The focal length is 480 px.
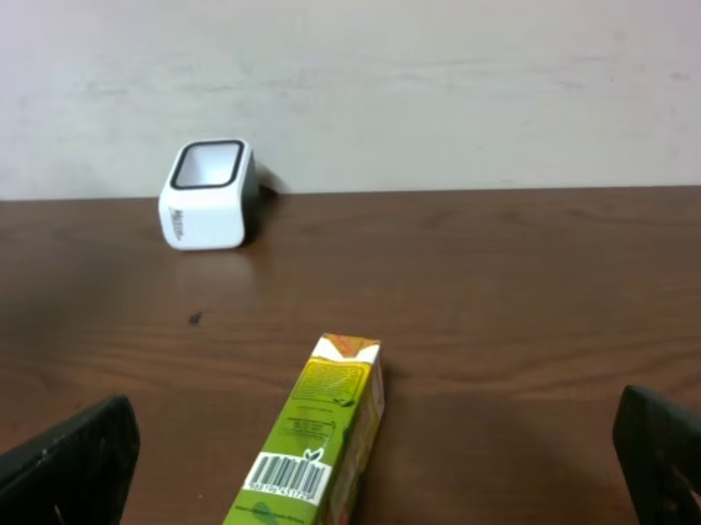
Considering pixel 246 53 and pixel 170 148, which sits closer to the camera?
pixel 246 53

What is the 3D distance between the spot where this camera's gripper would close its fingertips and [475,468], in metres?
0.200

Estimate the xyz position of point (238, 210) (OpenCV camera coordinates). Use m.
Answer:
(-0.113, -0.053, 0.487)

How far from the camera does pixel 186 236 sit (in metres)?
0.503

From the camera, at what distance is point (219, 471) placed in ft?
0.914

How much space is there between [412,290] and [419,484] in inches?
7.45

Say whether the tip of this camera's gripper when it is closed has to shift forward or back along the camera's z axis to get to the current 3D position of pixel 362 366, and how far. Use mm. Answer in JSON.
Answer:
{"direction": "forward", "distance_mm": 166}

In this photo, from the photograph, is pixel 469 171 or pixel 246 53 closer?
pixel 246 53

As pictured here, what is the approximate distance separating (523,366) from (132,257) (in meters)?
0.410

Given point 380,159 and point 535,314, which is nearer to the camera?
point 535,314

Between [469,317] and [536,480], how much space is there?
0.482 ft

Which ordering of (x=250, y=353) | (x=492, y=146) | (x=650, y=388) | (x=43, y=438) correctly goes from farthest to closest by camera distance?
(x=492, y=146) > (x=250, y=353) > (x=650, y=388) > (x=43, y=438)

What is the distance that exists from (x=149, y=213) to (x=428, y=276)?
381 mm

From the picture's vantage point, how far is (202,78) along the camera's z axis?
1.866 ft

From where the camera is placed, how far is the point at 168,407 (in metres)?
0.326

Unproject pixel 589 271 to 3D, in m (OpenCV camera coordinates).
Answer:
(0.218, 0.009, 0.422)

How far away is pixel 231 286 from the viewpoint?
451 millimetres

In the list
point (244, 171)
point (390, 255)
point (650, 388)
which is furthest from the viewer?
point (244, 171)

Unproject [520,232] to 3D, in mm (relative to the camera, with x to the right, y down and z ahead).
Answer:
(180, -32, 495)

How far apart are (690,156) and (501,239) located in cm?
27.5

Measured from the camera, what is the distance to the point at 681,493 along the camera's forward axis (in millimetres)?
79

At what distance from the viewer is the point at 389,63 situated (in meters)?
0.533

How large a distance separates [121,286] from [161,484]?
9.69 inches

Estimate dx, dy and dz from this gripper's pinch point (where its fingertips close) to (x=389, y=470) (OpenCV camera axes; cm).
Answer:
(1.9, 8.4, 17.4)

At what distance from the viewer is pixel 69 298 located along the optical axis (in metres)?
0.457

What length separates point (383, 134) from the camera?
0.578 metres

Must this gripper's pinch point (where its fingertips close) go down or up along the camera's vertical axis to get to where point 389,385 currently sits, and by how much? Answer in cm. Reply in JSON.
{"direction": "down", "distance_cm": 5.0}
